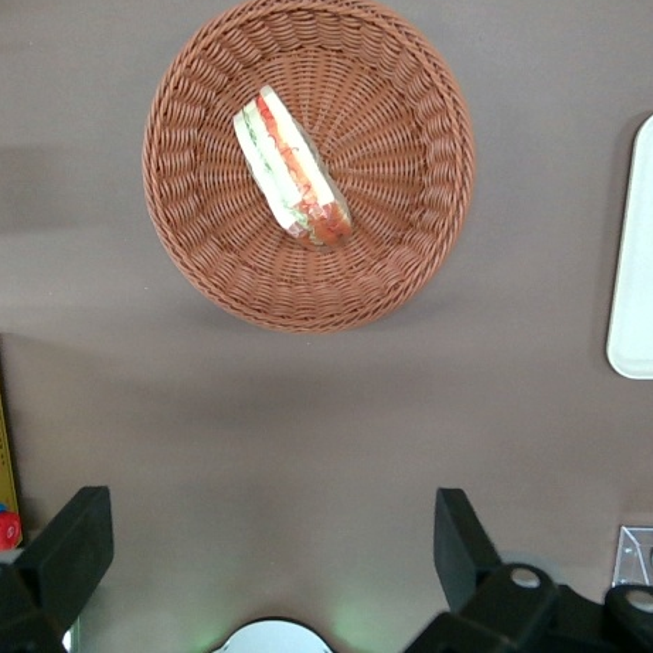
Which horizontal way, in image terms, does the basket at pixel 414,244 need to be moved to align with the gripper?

left

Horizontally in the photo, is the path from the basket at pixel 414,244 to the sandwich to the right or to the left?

left

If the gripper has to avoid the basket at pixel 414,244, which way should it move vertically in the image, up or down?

down

